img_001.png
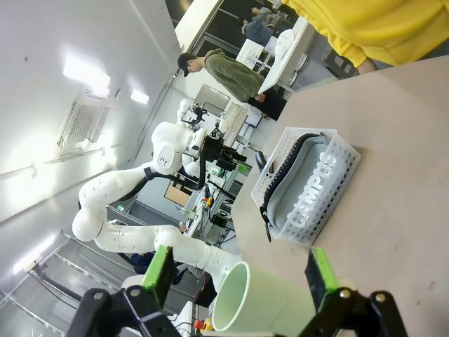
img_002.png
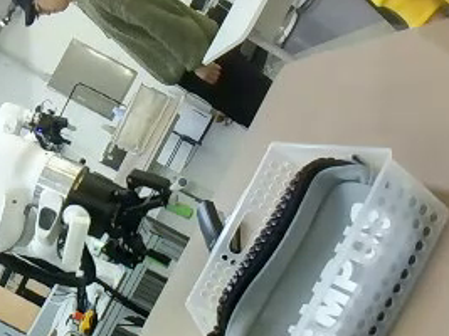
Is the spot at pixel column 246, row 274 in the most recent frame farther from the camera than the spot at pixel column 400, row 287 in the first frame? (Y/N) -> Y
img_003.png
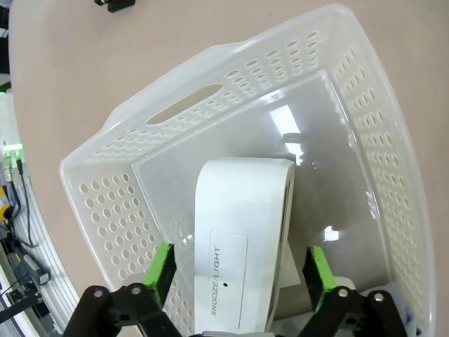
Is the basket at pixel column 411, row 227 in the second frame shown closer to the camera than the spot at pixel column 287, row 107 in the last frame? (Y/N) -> N
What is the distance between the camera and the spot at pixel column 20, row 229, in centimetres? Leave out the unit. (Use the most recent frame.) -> 56.8
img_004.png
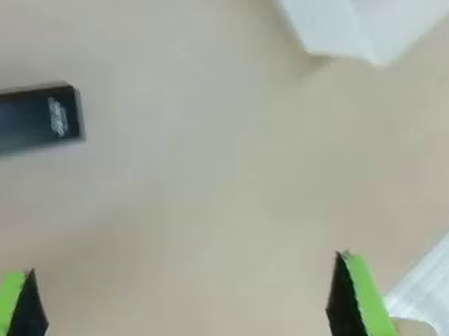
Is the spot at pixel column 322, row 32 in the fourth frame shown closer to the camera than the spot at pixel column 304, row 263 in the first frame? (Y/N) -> Y
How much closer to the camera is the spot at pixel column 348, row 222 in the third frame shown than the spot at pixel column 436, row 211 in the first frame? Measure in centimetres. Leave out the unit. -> 3.5
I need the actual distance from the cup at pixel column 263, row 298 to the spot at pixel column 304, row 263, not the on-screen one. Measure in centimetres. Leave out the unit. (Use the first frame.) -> 22.1
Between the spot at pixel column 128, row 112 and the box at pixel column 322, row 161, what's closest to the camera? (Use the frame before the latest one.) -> spot at pixel column 128, row 112
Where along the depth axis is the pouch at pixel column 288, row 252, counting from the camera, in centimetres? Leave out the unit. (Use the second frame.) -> 46.3
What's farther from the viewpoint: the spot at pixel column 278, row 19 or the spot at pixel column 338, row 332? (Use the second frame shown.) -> spot at pixel column 278, row 19
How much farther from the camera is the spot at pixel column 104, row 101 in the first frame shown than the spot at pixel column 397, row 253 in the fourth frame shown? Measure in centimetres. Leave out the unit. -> 247.9
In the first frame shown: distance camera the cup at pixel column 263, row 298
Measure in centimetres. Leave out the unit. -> 23.6
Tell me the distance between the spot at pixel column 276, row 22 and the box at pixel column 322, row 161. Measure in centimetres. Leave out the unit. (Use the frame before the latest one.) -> 11.6
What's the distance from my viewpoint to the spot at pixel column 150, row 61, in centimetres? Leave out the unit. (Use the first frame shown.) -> 373.6
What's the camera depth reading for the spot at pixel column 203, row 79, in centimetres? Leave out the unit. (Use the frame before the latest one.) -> 13.0
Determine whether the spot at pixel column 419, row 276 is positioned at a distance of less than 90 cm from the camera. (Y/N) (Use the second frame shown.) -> Y
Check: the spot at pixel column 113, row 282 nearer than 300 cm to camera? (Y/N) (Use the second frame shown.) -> Y
